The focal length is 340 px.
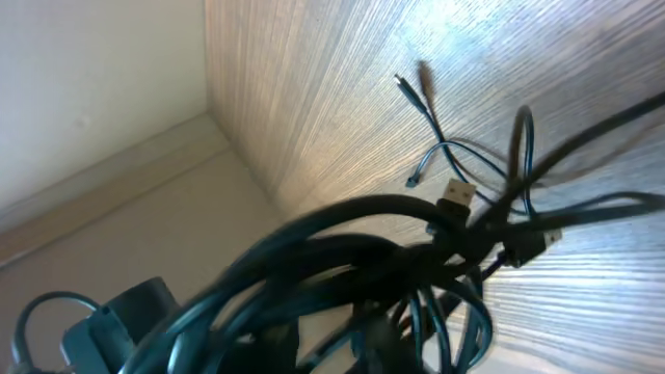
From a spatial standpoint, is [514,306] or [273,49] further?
[273,49]

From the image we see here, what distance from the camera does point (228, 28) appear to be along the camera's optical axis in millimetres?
500

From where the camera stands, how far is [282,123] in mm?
532

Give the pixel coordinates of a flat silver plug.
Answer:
[455,194]

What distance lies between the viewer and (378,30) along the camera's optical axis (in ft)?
0.927

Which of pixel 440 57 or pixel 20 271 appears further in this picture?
pixel 20 271

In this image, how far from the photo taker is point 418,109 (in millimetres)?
296

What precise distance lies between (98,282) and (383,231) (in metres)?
0.617

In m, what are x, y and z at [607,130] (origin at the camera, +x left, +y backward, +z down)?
(-0.160, -0.192, -0.032)

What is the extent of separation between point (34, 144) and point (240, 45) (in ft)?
1.381

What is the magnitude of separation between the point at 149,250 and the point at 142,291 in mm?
566

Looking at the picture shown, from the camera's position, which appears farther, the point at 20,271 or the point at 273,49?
the point at 20,271

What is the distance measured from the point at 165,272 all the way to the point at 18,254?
282 millimetres

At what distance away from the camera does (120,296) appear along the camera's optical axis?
0.756ft

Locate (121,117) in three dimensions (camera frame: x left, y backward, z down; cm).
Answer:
(40.9, -65.8, -13.5)

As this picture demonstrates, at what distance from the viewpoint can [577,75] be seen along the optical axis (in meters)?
0.189

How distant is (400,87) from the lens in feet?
0.980

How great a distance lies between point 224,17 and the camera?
485 mm
